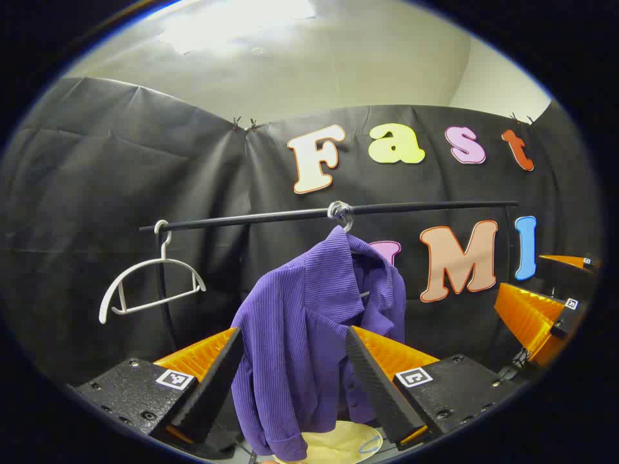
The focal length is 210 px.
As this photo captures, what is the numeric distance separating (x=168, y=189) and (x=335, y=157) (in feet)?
2.041

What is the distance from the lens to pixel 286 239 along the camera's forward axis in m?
0.792

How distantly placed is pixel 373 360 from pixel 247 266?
31.30 inches

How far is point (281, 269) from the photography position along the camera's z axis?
0.251 meters

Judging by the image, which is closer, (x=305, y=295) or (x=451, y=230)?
(x=305, y=295)

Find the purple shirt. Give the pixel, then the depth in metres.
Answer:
[300,335], 0.227 metres

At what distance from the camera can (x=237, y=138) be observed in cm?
87.4

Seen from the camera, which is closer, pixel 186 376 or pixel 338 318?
pixel 186 376

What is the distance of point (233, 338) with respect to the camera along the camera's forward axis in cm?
11.6

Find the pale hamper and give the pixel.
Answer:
(342,444)

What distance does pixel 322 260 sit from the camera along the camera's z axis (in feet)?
0.872

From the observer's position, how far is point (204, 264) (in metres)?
0.631

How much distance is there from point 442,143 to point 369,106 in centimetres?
39.0

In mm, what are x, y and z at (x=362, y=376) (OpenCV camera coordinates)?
(32, 92, 86)

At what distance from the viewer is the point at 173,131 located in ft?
1.793

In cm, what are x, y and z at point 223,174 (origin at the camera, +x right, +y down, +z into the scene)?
(-35.3, -27.2, 77.1)

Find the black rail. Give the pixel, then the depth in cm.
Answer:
[333, 212], 33.8 cm

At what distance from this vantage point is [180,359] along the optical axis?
7.4 centimetres

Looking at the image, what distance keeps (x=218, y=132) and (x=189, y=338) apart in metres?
0.953
